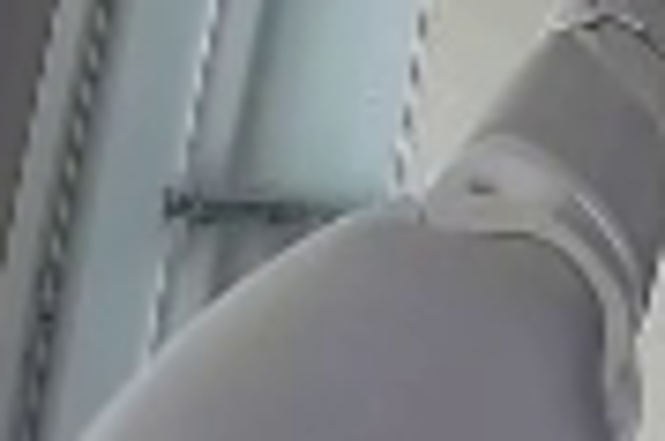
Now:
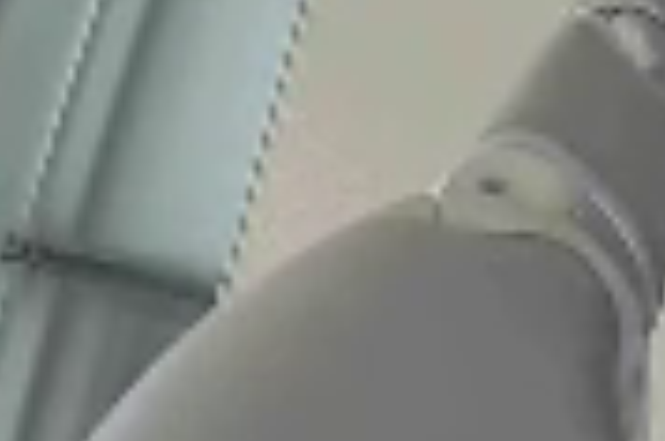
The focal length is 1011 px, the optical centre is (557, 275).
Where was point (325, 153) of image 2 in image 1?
[483, 56]
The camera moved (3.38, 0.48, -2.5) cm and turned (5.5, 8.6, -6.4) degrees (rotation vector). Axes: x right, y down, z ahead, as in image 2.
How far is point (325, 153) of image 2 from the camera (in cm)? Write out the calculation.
Match in image 1: (483, 56)
Lens distortion: too large to triangulate
Depth: about 124.5 cm
